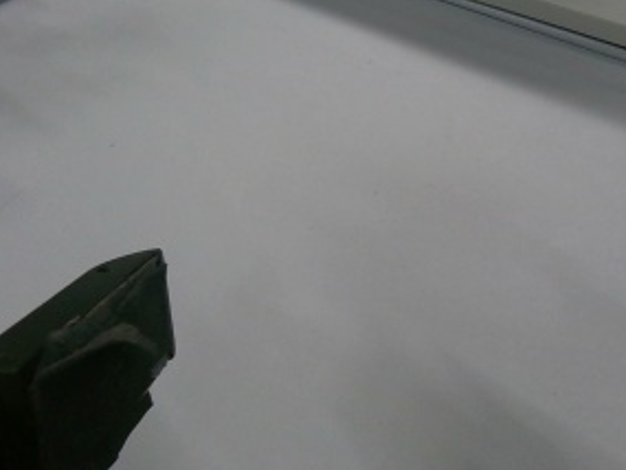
Is the distance from the camera to the point at (x=411, y=161) smaller than the distance from the camera to the point at (x=185, y=394)?
Answer:
no
Is the distance from the camera to the point at (x=99, y=220) smaller than the distance from the camera to the point at (x=444, y=284)?
Answer:
no
Is the distance from the camera to the point at (x=609, y=225) smaller than the distance from the camera to the point at (x=211, y=143)?
Answer:
yes
